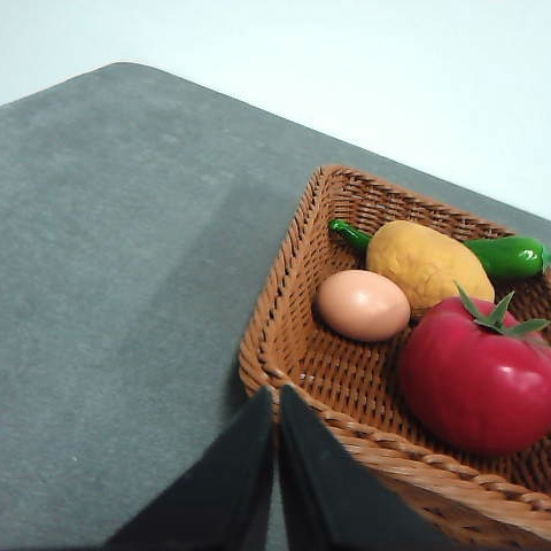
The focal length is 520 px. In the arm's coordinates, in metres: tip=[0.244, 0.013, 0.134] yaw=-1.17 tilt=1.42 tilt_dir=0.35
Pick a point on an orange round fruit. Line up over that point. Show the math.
Orange round fruit: at (428, 265)
Where the gripper would land: below the image
Error right in the image ≈ 0.119 m
Error up in the image ≈ 0.209 m
Image right, in the arm's axes = (cos(yaw), sin(yaw)) = (cos(-1.17), sin(-1.17)) = (0.390, -0.921)
Image up, in the arm's axes = (-sin(yaw), cos(yaw)) = (0.921, 0.390)
Move = error right · image right + error up · image up = 0.119 · (0.390, -0.921) + 0.209 · (0.921, 0.390) = (0.239, -0.028) m
Target = tip + move = (0.244, 0.013) + (0.239, -0.028) = (0.483, -0.015) m
Distance to move = √(0.239² + (-0.028)²) = 0.241 m
Lined up before the move (within 0.02 m)? 0.241 ≥ 0.02, so no
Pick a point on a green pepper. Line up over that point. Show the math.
Green pepper: at (509, 256)
Where the gripper would land: below the image
Error right in the image ≈ 0.195 m
Error up in the image ≈ 0.255 m
Image right, in the arm's axes = (cos(yaw), sin(yaw)) = (cos(-1.17), sin(-1.17)) = (0.390, -0.921)
Image up, in the arm's axes = (-sin(yaw), cos(yaw)) = (0.921, 0.390)
Move = error right · image right + error up · image up = 0.195 · (0.390, -0.921) + 0.255 · (0.921, 0.390) = (0.311, -0.080) m
Target = tip + move = (0.244, 0.013) + (0.311, -0.080) = (0.555, -0.067) m
Distance to move = √(0.311² + (-0.080)²) = 0.321 m
Lined up before the move (within 0.02 m)? 0.321 ≥ 0.02, so no
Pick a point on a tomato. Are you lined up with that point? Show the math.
Tomato: at (480, 378)
Where the gripper would land: below the image
Error right in the image ≈ 0.115 m
Error up in the image ≈ 0.098 m
Image right, in the arm's axes = (cos(yaw), sin(yaw)) = (cos(-1.17), sin(-1.17)) = (0.390, -0.921)
Image up, in the arm's axes = (-sin(yaw), cos(yaw)) = (0.921, 0.390)
Move = error right · image right + error up · image up = 0.115 · (0.390, -0.921) + 0.098 · (0.921, 0.390) = (0.135, -0.068) m
Target = tip + move = (0.244, 0.013) + (0.135, -0.068) = (0.379, -0.055) m
Distance to move = √(0.135² + (-0.068)²) = 0.151 m
Lined up (within 0.02 m)? 0.151 ≥ 0.02, so no
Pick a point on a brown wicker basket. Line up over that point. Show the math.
Brown wicker basket: at (296, 270)
Where the gripper would land: below the image
Error right in the image ≈ 0.026 m
Error up in the image ≈ 0.157 m
Image right, in the arm's axes = (cos(yaw), sin(yaw)) = (cos(-1.17), sin(-1.17)) = (0.390, -0.921)
Image up, in the arm's axes = (-sin(yaw), cos(yaw)) = (0.921, 0.390)
Move = error right · image right + error up · image up = 0.026 · (0.390, -0.921) + 0.157 · (0.921, 0.390) = (0.155, 0.037) m
Target = tip + move = (0.244, 0.013) + (0.155, 0.037) = (0.399, 0.050) m
Distance to move = √(0.155² + 0.037²) = 0.159 m
Lined up before the move (within 0.02 m)? 0.159 ≥ 0.02, so no
